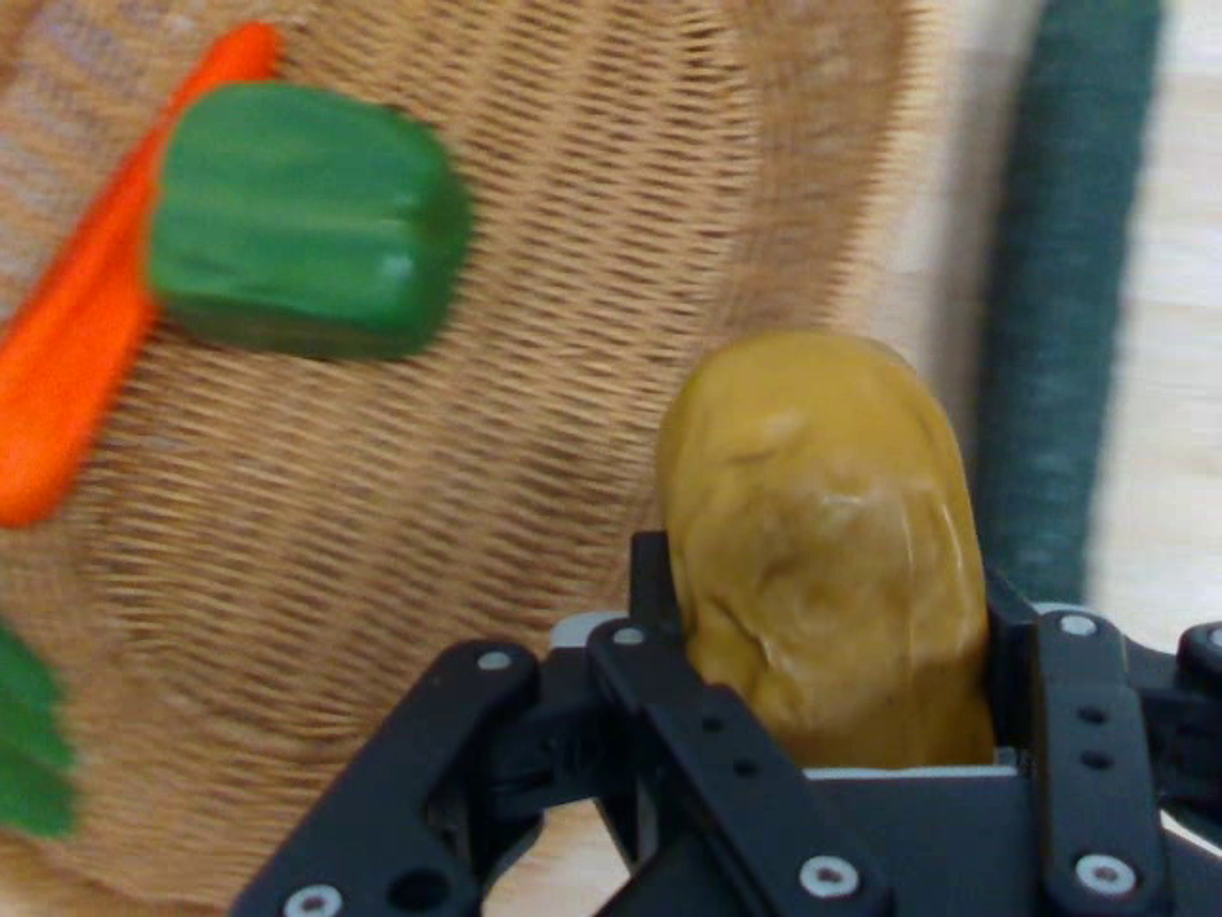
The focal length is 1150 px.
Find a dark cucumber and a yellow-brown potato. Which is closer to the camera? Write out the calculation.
Dark cucumber: at (1070, 287), depth: about 30.5 cm
Yellow-brown potato: at (825, 545), depth: about 15.2 cm
Comparison: 15.2 < 30.5
Answer: yellow-brown potato
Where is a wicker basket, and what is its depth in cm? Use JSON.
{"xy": [573, 287], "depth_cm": 35.4}
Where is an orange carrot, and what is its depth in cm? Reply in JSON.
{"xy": [86, 354], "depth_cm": 33.1}
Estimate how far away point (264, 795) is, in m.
0.329
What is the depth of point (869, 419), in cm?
16.2
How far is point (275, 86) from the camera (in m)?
0.315
